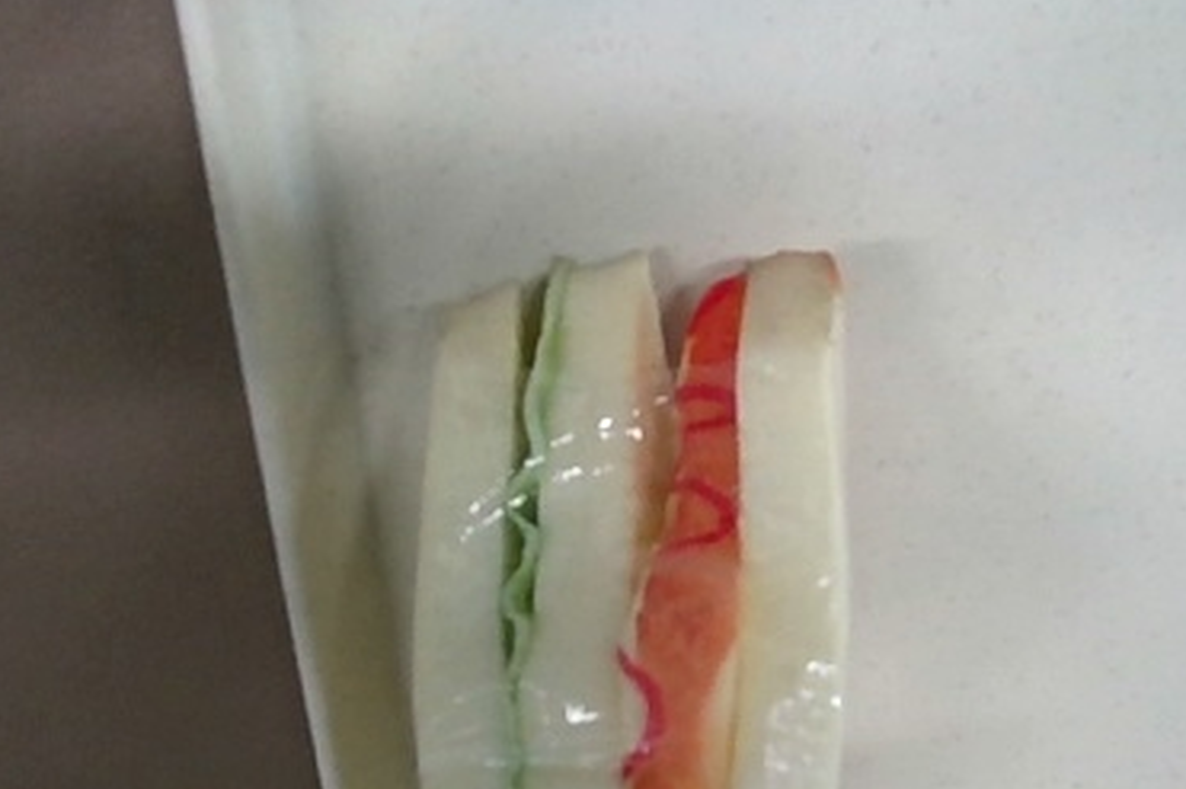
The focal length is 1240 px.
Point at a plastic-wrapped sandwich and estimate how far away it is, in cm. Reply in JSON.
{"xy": [631, 614], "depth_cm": 13.1}
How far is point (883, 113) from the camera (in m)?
0.16
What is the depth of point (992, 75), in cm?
16.2
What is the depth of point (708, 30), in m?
0.16
